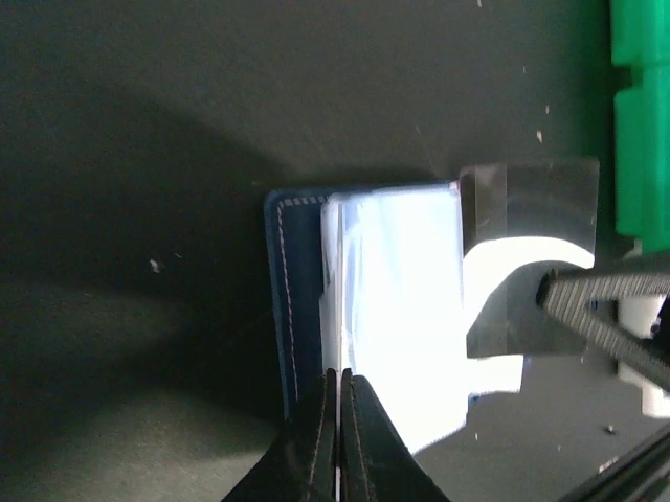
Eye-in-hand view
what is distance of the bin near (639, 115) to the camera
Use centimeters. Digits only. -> 26.9
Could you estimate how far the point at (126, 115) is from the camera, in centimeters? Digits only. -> 9.5
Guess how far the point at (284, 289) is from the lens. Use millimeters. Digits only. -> 120
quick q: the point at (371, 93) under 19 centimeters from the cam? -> Yes.
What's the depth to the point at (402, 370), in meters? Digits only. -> 0.137
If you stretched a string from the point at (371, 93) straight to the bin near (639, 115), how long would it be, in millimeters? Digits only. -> 229
